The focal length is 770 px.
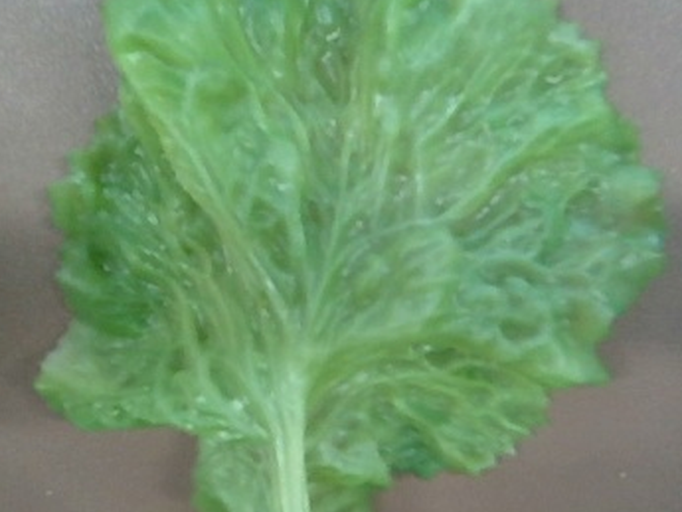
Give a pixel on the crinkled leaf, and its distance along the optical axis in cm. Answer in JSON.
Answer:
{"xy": [339, 246], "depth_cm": 13.8}

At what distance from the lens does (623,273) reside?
143mm

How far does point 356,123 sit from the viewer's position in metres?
0.138

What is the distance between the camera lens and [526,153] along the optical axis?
0.139 metres

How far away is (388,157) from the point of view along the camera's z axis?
138 mm

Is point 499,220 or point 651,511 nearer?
point 499,220

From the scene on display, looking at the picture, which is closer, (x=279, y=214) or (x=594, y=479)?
(x=279, y=214)

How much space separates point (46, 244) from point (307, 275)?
0.197 feet

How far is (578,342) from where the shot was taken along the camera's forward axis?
0.143m

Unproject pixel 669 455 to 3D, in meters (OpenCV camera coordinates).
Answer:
(0.073, 0.044, 0.165)

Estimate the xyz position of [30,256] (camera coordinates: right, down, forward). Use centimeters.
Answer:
(-6.5, 0.0, 16.1)

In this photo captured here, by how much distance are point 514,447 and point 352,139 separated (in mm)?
78

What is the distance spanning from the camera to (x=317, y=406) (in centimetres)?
14.2

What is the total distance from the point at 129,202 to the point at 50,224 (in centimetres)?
2.4

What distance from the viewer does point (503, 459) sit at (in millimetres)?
166

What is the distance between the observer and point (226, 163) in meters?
0.137

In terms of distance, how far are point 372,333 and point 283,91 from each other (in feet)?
0.149
